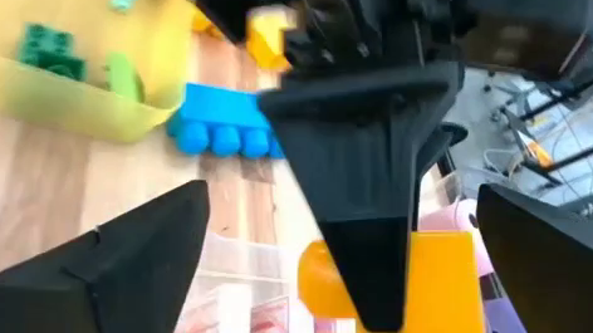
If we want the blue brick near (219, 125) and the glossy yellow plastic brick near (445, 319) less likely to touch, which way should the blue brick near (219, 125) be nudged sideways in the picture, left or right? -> left
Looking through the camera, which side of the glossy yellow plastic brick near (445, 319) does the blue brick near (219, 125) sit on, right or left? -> left
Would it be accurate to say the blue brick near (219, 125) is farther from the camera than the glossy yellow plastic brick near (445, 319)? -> yes
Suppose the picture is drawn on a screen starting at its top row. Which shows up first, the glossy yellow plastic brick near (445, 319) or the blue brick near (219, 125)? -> the blue brick
